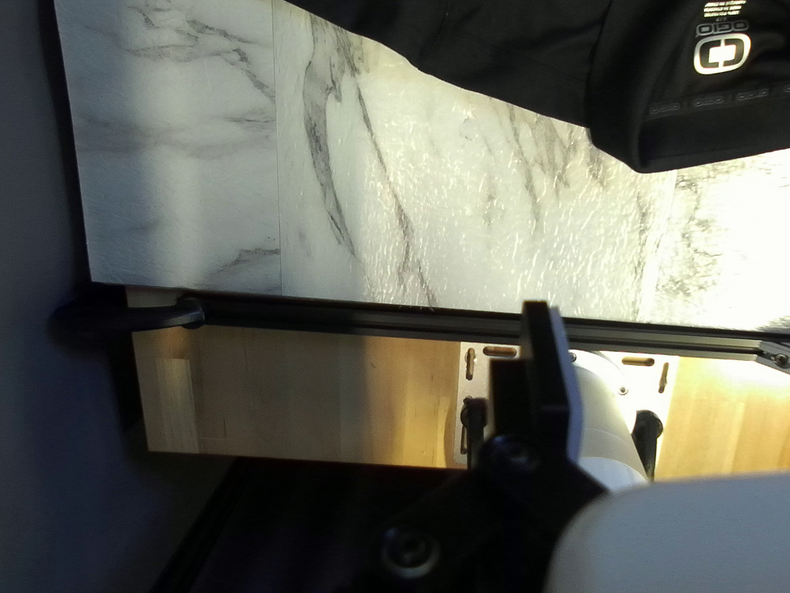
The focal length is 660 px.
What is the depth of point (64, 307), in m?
0.536
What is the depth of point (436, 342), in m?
0.564
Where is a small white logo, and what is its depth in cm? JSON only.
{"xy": [722, 49], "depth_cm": 47.0}
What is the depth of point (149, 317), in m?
0.524
